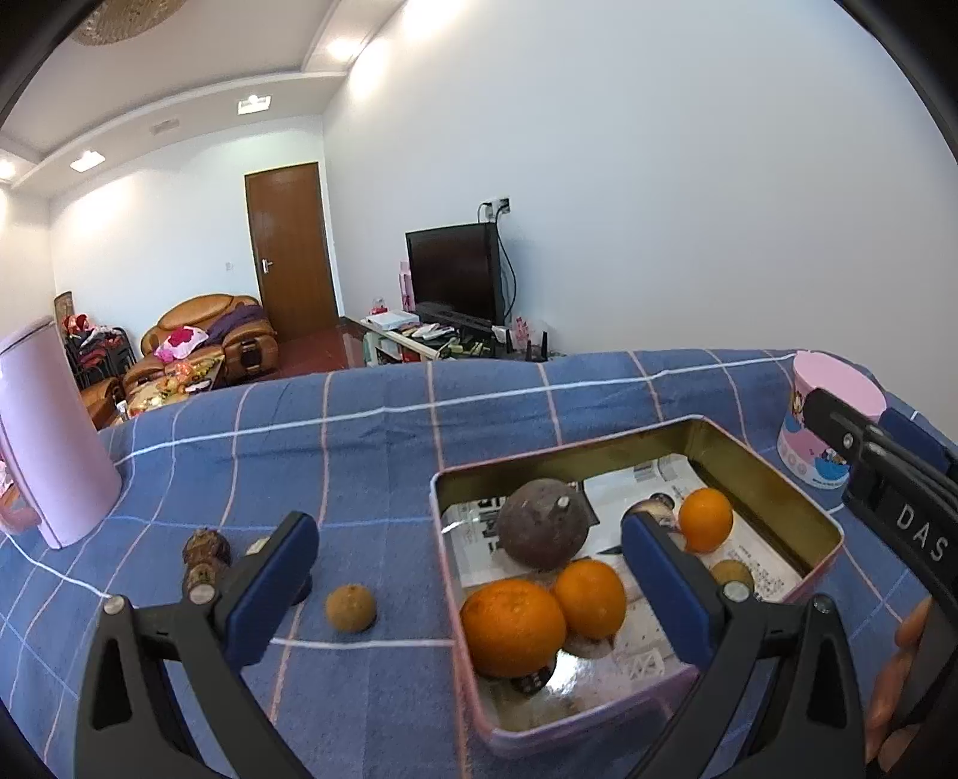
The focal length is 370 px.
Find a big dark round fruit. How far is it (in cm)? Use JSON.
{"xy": [542, 525], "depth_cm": 17.0}
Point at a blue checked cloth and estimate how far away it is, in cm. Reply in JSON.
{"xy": [372, 432], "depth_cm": 27.3}
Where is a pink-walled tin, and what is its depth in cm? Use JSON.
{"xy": [772, 479], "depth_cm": 16.4}
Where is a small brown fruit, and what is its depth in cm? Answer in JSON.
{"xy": [351, 607], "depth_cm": 15.5}
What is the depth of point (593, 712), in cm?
8.0
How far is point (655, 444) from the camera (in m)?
0.237
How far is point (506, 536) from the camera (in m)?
0.181
